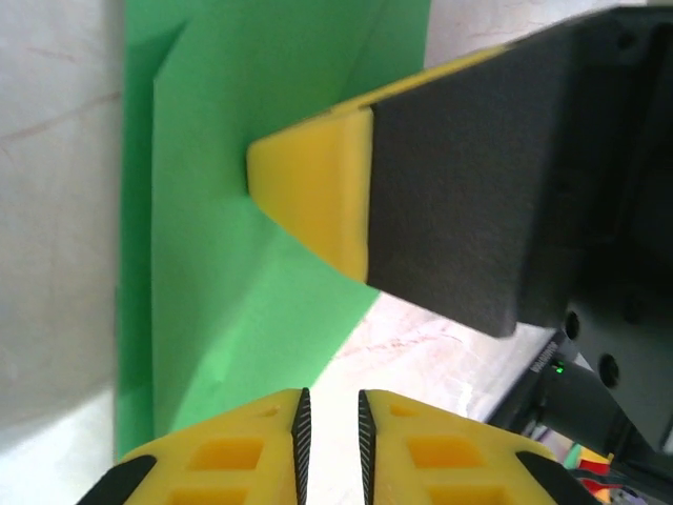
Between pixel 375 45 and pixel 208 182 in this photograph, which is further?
pixel 375 45

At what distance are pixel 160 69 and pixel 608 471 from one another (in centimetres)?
39.6

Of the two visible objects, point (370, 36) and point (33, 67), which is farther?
point (370, 36)

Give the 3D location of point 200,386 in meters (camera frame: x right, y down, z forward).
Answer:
(-0.036, 0.037, 0.114)

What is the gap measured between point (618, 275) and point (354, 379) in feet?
0.361

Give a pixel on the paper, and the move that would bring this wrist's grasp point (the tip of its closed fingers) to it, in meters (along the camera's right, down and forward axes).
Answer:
(226, 233), offset (-0.027, -0.040, 0.012)

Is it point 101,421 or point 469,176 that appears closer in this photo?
point 469,176

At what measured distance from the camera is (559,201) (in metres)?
0.078

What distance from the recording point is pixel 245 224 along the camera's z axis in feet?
0.355

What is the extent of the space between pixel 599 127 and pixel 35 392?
0.121 metres

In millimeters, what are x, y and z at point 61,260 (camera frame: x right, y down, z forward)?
(-53, 1, 81)

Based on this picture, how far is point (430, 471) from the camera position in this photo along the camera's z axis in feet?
0.193

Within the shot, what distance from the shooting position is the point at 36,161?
0.241ft

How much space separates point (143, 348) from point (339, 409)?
9.2 cm

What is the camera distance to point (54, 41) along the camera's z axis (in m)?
0.070

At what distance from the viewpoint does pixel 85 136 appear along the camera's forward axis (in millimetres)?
78

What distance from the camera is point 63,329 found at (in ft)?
0.278

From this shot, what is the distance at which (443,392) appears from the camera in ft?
0.779
